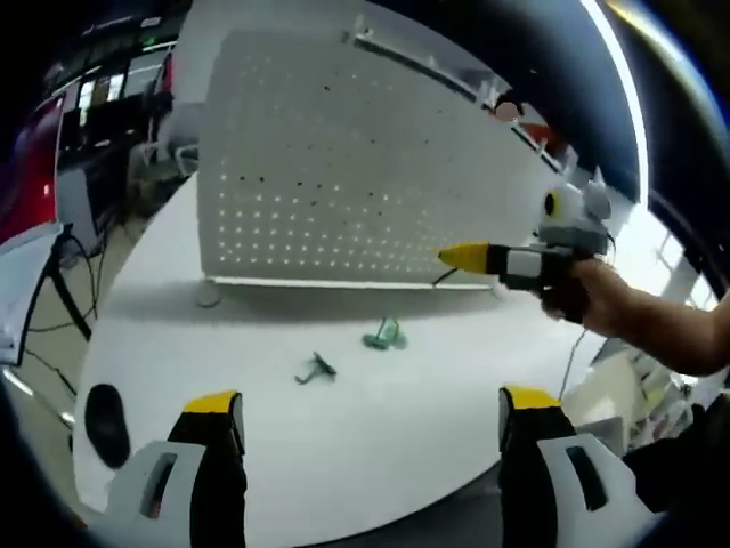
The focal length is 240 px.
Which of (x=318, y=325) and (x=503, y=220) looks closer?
(x=318, y=325)

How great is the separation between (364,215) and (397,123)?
0.476 ft

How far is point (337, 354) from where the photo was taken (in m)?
0.328

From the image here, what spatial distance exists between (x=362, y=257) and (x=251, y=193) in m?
0.210

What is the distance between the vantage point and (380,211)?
36.2 cm

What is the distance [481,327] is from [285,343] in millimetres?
402

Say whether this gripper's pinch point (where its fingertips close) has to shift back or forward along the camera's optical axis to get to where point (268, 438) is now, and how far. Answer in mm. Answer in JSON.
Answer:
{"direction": "forward", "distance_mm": 82}

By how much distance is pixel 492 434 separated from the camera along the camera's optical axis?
0.930ft

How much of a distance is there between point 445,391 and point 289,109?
438 millimetres

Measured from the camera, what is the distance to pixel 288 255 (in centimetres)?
36.1

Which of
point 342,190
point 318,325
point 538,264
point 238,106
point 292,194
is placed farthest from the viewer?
point 318,325

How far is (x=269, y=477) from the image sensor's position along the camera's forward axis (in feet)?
0.563

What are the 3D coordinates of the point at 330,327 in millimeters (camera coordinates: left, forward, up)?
(59, 362, -72)

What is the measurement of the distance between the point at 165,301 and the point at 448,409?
1.504 feet

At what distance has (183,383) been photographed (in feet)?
0.684

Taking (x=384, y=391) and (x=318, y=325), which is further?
(x=318, y=325)

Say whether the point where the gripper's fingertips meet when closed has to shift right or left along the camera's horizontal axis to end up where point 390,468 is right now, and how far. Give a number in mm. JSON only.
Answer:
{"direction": "right", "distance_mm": 28}

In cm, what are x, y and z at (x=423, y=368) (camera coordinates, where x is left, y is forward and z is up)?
(-8.6, 35.6, -13.9)

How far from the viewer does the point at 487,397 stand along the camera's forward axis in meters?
0.339

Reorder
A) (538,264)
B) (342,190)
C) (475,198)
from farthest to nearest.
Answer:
1. (475,198)
2. (342,190)
3. (538,264)

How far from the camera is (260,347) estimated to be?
0.293 meters

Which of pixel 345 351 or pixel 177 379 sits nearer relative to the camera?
pixel 177 379

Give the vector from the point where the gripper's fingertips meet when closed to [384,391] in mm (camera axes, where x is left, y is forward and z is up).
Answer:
(-24, 181, -101)

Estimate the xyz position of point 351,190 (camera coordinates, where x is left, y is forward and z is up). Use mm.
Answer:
(24, 323, 125)

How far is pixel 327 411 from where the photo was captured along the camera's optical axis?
0.847 feet

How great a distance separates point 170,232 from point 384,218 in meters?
0.456

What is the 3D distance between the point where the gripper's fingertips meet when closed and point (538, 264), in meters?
0.171
